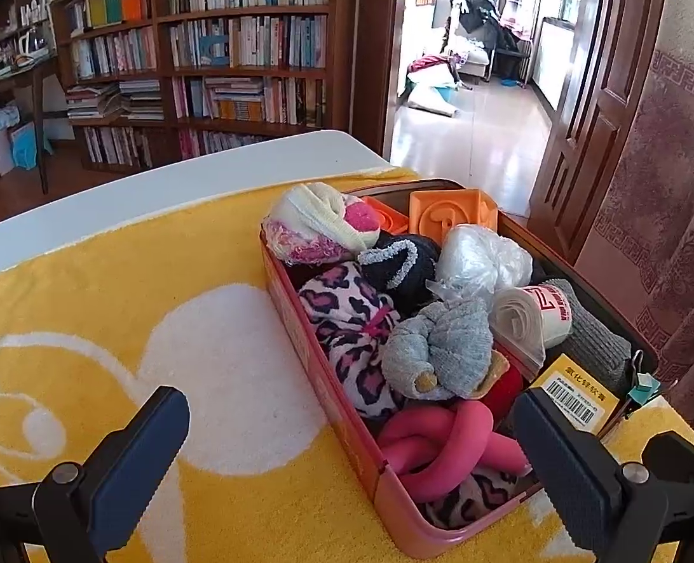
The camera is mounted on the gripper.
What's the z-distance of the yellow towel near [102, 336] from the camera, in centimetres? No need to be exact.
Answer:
26 centimetres
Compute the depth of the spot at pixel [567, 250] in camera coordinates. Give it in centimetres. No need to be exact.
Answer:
117 centimetres
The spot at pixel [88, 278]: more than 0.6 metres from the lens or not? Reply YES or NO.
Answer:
NO
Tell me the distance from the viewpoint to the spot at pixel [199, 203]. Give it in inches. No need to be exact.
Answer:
16 inches
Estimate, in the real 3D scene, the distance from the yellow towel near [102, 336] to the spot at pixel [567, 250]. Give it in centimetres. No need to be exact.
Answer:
131 centimetres
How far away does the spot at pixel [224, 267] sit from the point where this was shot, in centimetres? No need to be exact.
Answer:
32 centimetres
